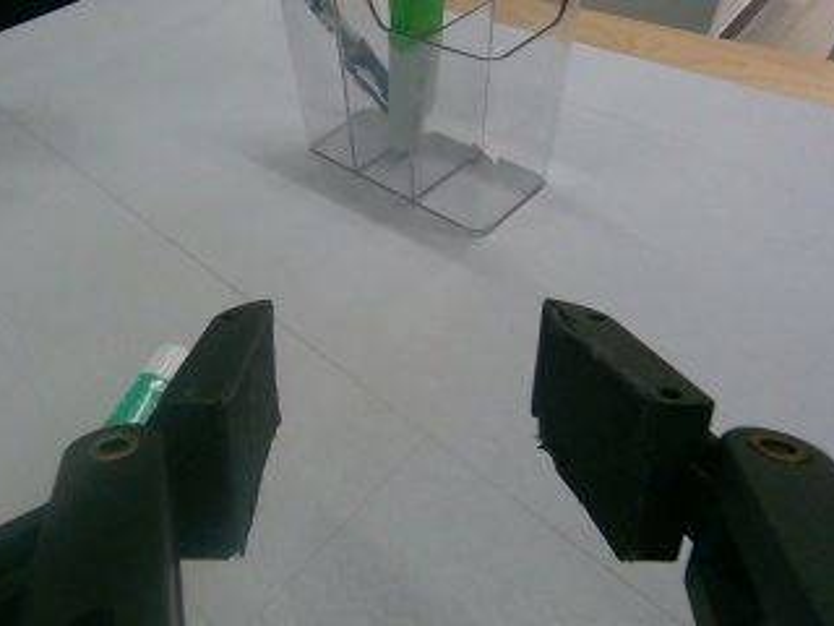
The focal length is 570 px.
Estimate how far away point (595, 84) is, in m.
0.348
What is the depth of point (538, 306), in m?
0.237
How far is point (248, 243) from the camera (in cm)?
28.3
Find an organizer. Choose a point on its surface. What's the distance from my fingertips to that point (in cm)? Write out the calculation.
Where the fingertips would meet: at (400, 345), depth ≈ 11.2 cm
Organizer: at (431, 84), depth ≈ 22.9 cm
Ahead = object depth - fingertip depth = 22.9 - 11.2 = 11.7 cm
Right of the fingertips ≈ 2.2 cm
Down from the fingertips ≈ -9.9 cm
Straight-line distance = √(ahead² + right² + down²) = √(11.7² + 2.2² + (-9.9)²) = 15.5 cm
